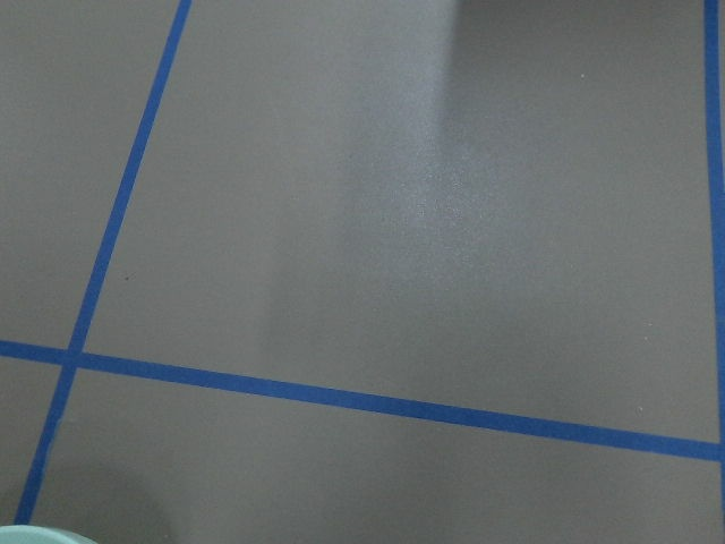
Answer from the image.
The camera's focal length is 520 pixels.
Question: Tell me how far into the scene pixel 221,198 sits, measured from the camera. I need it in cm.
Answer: Roughly 36.7 centimetres

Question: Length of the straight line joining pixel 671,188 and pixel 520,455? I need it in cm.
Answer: Roughly 20.5 centimetres

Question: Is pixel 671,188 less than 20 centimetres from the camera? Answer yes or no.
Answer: No

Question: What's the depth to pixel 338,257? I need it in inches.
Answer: Roughly 13.8 inches

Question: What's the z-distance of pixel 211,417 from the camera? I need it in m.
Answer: Roughly 0.326 metres

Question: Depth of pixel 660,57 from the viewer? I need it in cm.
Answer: Roughly 38.1 centimetres

